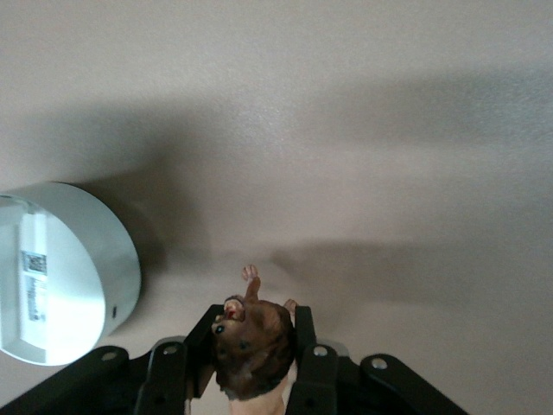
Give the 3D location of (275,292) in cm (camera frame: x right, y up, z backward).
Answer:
(-0.3, -5.1, -21.1)

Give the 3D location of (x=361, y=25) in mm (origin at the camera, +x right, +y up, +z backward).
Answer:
(41, 92, -165)

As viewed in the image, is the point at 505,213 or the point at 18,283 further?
the point at 18,283

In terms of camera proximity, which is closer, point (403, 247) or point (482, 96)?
point (482, 96)

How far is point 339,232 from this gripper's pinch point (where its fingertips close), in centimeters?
7.3

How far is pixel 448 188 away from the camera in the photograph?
176 millimetres

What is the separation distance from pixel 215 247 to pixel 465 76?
16.6 centimetres

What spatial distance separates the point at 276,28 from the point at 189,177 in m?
0.096

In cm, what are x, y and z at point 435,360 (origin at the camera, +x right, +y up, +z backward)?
(9.5, -9.1, -20.2)

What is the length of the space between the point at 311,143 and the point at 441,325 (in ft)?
0.429

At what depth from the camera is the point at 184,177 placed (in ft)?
0.667

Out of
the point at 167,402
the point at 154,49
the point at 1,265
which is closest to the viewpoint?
the point at 167,402

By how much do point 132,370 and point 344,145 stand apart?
0.141 meters

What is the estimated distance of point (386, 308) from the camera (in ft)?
0.656

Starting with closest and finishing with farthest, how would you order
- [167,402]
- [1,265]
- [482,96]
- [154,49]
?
[167,402] < [482,96] < [154,49] < [1,265]

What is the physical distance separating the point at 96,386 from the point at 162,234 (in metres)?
0.123

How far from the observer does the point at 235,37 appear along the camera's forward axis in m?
0.177

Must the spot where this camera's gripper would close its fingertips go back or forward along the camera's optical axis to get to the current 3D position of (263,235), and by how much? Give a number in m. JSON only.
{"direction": "forward", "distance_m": 0.039}

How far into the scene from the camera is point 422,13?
159mm

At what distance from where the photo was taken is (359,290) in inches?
7.88

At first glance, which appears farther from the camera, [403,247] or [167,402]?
[403,247]

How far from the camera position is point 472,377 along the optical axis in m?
0.201

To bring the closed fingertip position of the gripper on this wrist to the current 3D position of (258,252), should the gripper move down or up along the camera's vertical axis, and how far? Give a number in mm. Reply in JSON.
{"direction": "up", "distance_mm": 37}

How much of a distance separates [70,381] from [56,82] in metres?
0.183

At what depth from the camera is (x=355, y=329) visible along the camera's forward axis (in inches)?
8.16

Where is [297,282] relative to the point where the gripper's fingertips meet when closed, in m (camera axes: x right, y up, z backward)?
(0.022, 0.018, -0.042)

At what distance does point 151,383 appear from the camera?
97mm
